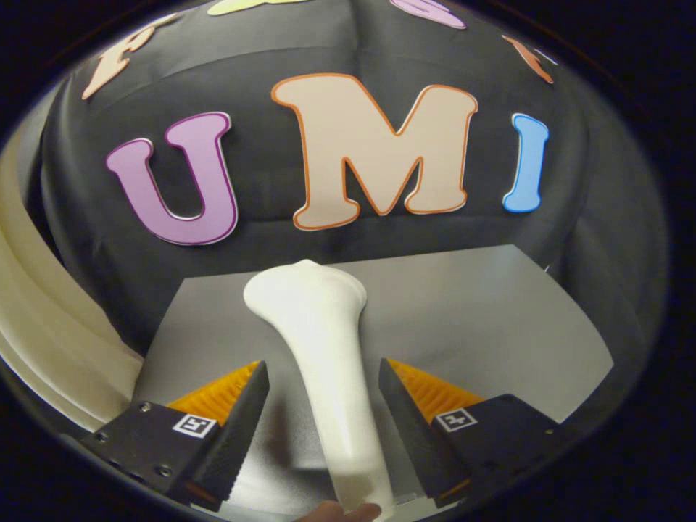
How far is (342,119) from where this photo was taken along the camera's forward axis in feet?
1.007

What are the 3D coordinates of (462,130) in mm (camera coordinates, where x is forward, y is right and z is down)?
(332, 224, -283)

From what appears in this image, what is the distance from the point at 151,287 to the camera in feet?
1.544

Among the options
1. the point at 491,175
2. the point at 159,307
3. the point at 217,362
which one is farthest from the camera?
the point at 159,307

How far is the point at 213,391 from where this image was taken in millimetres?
90

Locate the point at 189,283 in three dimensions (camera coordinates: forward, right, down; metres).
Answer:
(0.345, -0.280, 0.045)

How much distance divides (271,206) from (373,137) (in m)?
0.225

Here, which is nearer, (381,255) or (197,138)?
(197,138)

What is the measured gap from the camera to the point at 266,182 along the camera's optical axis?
359 millimetres

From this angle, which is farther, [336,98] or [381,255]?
[381,255]

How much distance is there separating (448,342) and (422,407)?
18.8 centimetres

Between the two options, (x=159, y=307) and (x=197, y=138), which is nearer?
(x=197, y=138)

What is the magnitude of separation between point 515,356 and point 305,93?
1.699 feet

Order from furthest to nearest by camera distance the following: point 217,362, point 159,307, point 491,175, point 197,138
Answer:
point 159,307 → point 491,175 → point 197,138 → point 217,362

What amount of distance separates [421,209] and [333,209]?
0.575 feet

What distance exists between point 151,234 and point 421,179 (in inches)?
23.07

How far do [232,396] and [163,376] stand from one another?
7.75 inches

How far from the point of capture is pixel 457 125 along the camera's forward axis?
1.070 feet

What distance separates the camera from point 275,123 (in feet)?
0.968

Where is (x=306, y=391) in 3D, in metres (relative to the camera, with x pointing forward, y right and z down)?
(0.196, -0.039, 0.149)

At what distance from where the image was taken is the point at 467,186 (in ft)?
1.361

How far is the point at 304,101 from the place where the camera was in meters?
0.275

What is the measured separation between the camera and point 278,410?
0.171 metres
